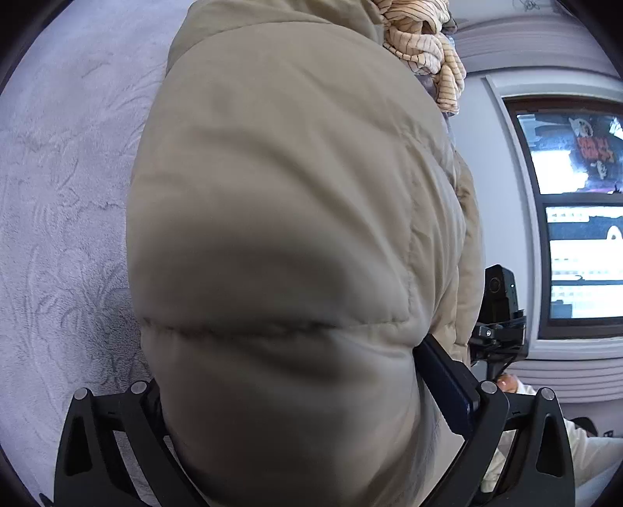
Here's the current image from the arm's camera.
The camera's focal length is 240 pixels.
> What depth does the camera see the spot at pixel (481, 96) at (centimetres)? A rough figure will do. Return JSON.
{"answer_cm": 89}
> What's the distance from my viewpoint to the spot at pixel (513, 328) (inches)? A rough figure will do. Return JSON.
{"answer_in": 6}
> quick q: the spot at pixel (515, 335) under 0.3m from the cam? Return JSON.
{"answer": true}
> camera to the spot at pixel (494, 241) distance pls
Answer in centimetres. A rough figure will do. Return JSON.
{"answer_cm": 90}
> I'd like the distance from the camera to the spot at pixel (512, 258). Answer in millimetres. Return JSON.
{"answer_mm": 826}
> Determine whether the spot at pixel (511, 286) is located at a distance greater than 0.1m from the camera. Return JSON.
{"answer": true}
